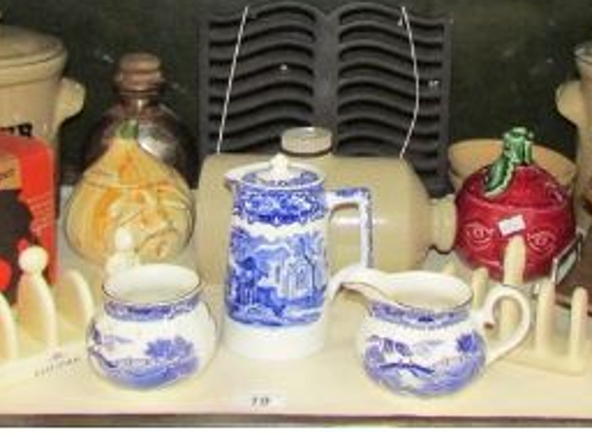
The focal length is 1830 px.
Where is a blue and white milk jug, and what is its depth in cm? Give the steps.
Pixel: (283, 257)
Opposite edges: (267, 359), (297, 165)
Size in pixels = √((297 - 267)² + (359 - 165)²) = 196 px
Physical size ≈ 19.5 cm
Distance = focal length × physical size / size in pixels = 1830 × 19.5 / 196 = 182.1 cm
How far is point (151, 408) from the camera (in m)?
1.763
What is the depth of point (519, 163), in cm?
198.9
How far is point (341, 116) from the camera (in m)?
2.222
